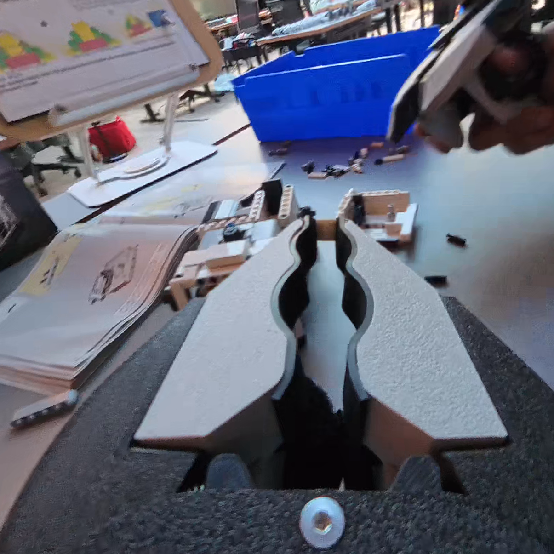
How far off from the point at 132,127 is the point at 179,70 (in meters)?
4.944

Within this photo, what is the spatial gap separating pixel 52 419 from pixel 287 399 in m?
0.253

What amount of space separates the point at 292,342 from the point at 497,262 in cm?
23.5

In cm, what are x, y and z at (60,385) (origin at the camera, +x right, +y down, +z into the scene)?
(-14.8, 7.6, 28.8)

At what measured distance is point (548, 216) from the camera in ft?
0.902

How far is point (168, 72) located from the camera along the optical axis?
541 millimetres

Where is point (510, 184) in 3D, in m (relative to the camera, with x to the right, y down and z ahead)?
(0.227, -0.091, 0.327)

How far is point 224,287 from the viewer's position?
0.103 m

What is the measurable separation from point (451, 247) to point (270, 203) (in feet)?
0.501

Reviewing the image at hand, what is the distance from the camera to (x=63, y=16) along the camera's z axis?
0.513 m

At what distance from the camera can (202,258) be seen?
0.249 metres

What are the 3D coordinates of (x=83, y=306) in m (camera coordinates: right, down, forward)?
(-0.168, 0.025, 0.359)

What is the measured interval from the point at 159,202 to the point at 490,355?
0.474 meters

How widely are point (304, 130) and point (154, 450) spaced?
22.57 inches

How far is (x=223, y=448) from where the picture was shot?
0.218 feet

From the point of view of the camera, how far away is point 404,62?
0.428 meters

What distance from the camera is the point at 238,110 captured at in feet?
2.890

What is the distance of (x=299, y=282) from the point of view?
10.6cm
